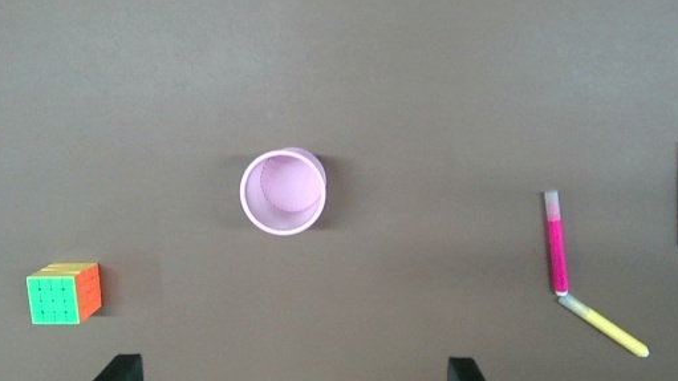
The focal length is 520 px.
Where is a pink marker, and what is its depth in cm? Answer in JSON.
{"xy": [552, 197], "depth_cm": 62.1}
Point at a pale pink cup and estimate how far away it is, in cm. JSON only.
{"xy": [284, 183], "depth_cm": 63.4}
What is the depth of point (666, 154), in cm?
60.9
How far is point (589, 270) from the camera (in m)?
0.635
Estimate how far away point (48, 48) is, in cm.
62.5
